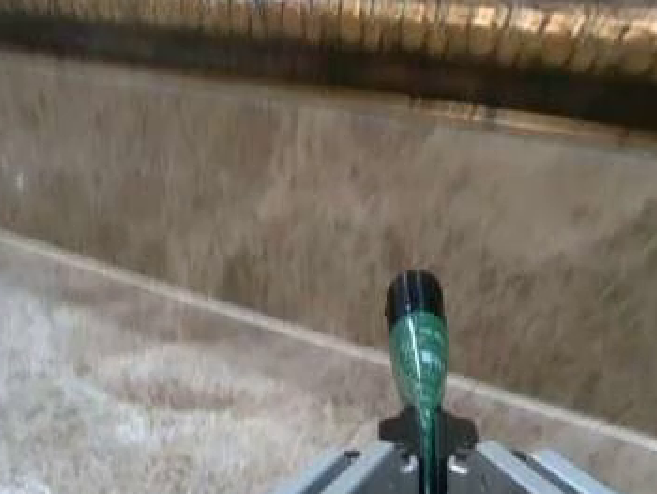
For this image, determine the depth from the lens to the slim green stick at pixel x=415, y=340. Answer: That's 0.228 metres.
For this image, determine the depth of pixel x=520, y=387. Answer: That's 0.342 metres.
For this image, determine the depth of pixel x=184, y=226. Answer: That's 0.457 metres.
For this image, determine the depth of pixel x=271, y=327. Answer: That's 0.433 metres.
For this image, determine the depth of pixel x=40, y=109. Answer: That's 0.508 metres.
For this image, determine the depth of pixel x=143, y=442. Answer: That's 0.349 metres.
